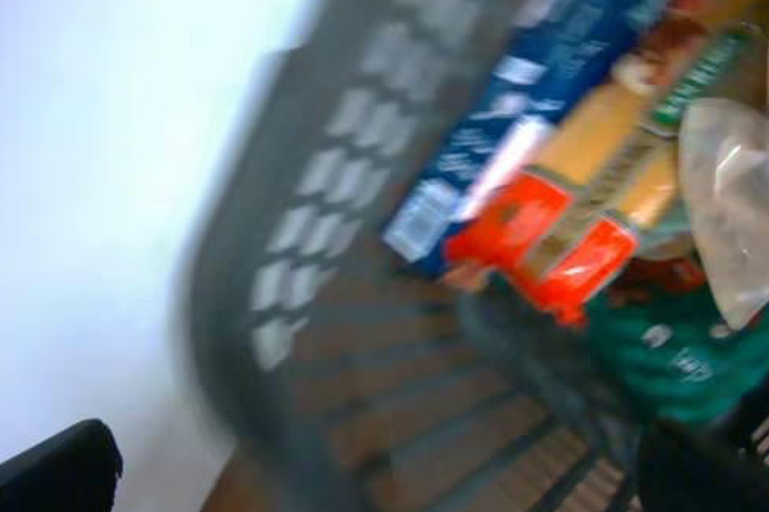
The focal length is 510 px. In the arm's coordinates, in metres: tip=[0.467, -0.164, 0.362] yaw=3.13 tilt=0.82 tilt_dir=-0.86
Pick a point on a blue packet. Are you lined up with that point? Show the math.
Blue packet: pixel (516, 111)
Where the gripper would land if it went straight down: (640, 368)
Offset right in the image ~ -0.052 m
Offset up in the image ~ 0.155 m
Image right, in the arm's axes = (cos(yaw), sin(yaw)) = (cos(3.13), sin(3.13)) = (-1.000, 0.012)
Image up, in the arm's axes = (-sin(yaw), cos(yaw)) = (-0.012, -1.000)
Move = offset right * image right + offset up * image up = -0.052 * (-1.000, 0.012) + 0.155 * (-0.012, -1.000) = (0.050, -0.156) m
Goal = tip + move = (0.467, -0.164) + (0.050, -0.156) = (0.517, -0.320) m
Distance to move = sqrt(0.050**2 + (-0.156)**2) = 0.164 m
Lined up (within 0.02 m)? 0.164 >= 0.02, so no
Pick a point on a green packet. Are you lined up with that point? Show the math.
Green packet: pixel (686, 337)
Where the gripper would land if it went straight down: (640, 368)
Offset right in the image ~ 0.027 m
Offset up in the image ~ 0.019 m
Image right, in the arm's axes = (cos(yaw), sin(yaw)) = (cos(3.13), sin(3.13)) = (-1.000, 0.012)
Image up, in the arm's axes = (-sin(yaw), cos(yaw)) = (-0.012, -1.000)
Move = offset right * image right + offset up * image up = 0.027 * (-1.000, 0.012) + 0.019 * (-0.012, -1.000) = (-0.027, -0.019) m
Goal = tip + move = (0.467, -0.164) + (-0.027, -0.019) = (0.440, -0.183) m
Distance to move = sqrt((-0.027)**2 + (-0.019)**2) = 0.033 m
Lined up (within 0.02 m)? 0.033 >= 0.02, so no
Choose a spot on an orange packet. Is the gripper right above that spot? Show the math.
Orange packet: pixel (578, 219)
Where the gripper would land if it went straight down: (640, 368)
Offset right in the image ~ -0.014 m
Offset up in the image ~ 0.081 m
Image right, in the arm's axes = (cos(yaw), sin(yaw)) = (cos(3.13), sin(3.13)) = (-1.000, 0.012)
Image up, in the arm's axes = (-sin(yaw), cos(yaw)) = (-0.012, -1.000)
Move = offset right * image right + offset up * image up = -0.014 * (-1.000, 0.012) + 0.081 * (-0.012, -1.000) = (0.013, -0.081) m
Goal = tip + move = (0.467, -0.164) + (0.013, -0.081) = (0.480, -0.245) m
Distance to move = sqrt(0.013**2 + (-0.081)**2) = 0.082 m
Lined up (within 0.02 m)? 0.082 >= 0.02, so no
